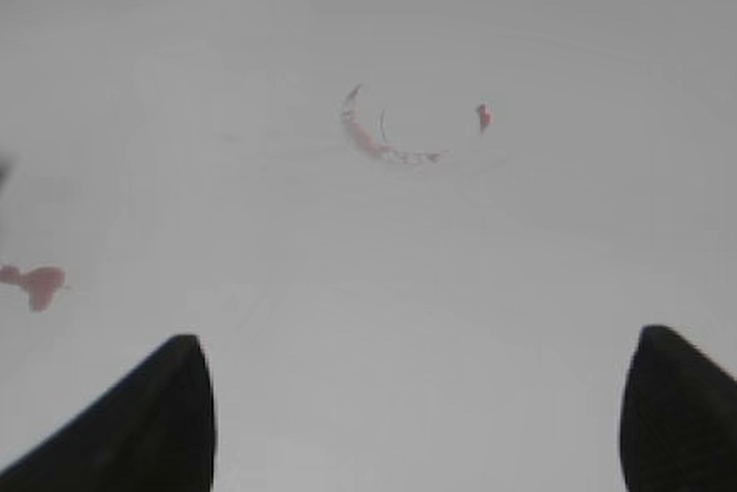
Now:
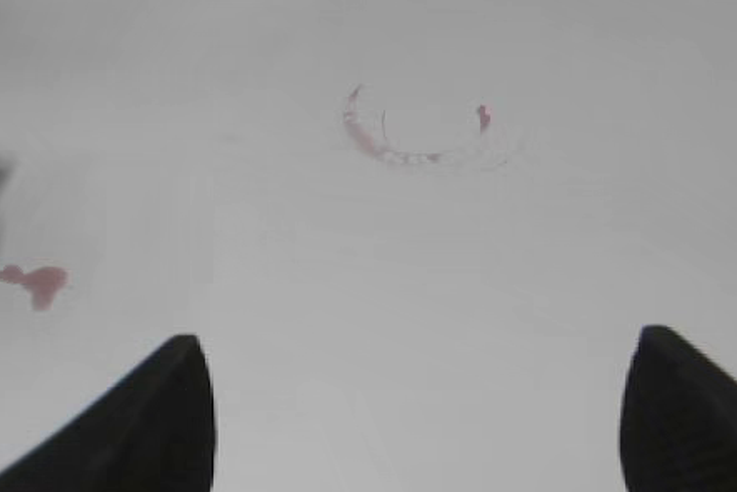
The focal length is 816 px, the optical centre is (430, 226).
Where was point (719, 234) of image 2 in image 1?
[718, 234]
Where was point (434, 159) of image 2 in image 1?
[433, 158]
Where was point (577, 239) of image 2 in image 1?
[576, 239]
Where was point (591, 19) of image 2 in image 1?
[590, 17]
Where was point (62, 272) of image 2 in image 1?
[59, 273]
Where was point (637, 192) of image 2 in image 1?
[637, 192]
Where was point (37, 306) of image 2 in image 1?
[35, 306]
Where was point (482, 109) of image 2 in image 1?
[482, 108]
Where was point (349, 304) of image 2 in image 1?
[347, 304]
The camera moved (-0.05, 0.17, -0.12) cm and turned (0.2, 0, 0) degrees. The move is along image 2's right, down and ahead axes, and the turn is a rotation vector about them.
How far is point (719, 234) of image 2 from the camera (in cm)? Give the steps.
In image 1: (718, 234)
Lens distortion: small
Without the rotation = (718, 234) rotated by (-0.2, 0, 0) degrees = (718, 237)
Disparity in y = 237 − 234 = 3 px, too small to triangulate
Estimated depth ≈ 40.3 cm
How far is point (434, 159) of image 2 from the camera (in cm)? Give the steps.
In image 1: (433, 158)
Lens distortion: small
Without the rotation = (433, 158) rotated by (-0.2, 0, 0) degrees = (433, 161)
Disparity in y = 161 − 159 = 2 px, too small to triangulate
Estimated depth ≈ 43.8 cm
